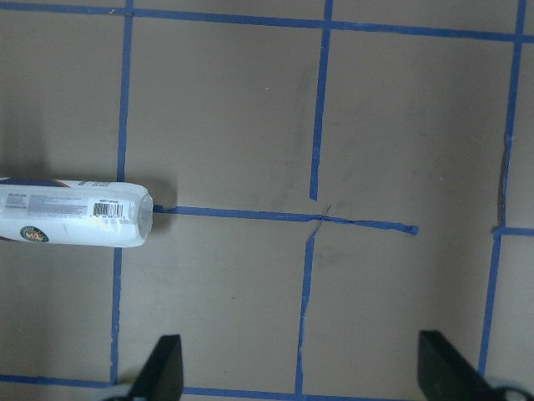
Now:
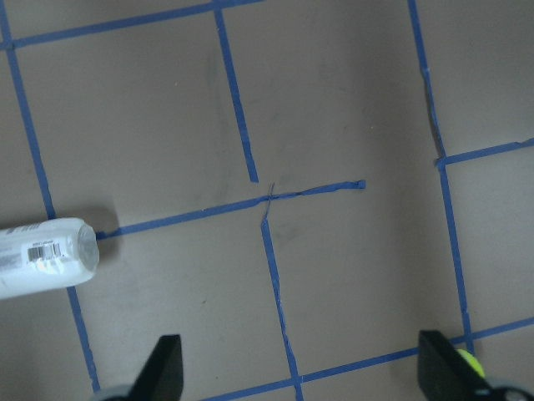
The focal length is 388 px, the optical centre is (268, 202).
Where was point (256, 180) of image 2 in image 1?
[315, 198]
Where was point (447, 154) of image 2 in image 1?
[507, 225]
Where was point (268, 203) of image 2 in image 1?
[319, 222]
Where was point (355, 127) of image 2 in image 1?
[423, 174]
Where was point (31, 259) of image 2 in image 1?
[95, 213]
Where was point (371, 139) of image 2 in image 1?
[436, 189]
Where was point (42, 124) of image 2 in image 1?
[135, 93]
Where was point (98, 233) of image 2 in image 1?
[157, 206]
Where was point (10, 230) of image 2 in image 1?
[82, 183]
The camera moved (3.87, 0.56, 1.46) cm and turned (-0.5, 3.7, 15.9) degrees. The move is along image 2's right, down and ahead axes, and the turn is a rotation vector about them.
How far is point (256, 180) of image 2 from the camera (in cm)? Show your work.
In image 1: (315, 198)
Lens distortion: small
Corrected for the turn = (315, 198) rotated by (0.5, -3.7, -15.9) degrees = (287, 185)
Shift in x = 287 - 256 = 31 px
Pixels from centre = 287 - 268 = 19 px
Depth = (focal length × move right - pixels from centre × move ahead) / shift = (388 × 3.87 - 19 × 1.46) / 31 = (1501.56 - 27.74) / 31 = 1473.82 / 31 = 47.5 cm
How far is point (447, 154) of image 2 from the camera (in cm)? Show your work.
In image 1: (507, 225)
Lens distortion: small
Corrected for the turn = (507, 225) rotated by (0.5, -3.7, -15.9) degrees = (471, 160)
Shift in x = 471 - 447 = 24 px
Pixels from centre = 471 - 268 = 203 px
Depth = (focal length × move right - pixels from centre × move ahead) / shift = (388 × 3.87 - 203 × 1.46) / 24 = (1501.56 - 296.38) / 24 = 1205.18 / 24 = 50.2 cm
